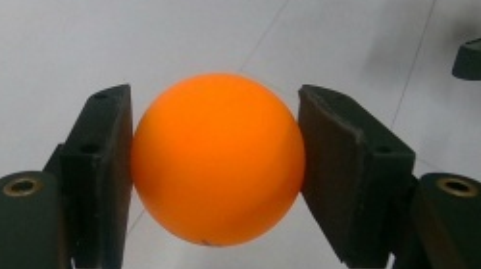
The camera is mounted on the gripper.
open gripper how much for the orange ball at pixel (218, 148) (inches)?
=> approx. 1.6 in
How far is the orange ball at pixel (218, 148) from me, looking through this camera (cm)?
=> approx. 9.2 cm
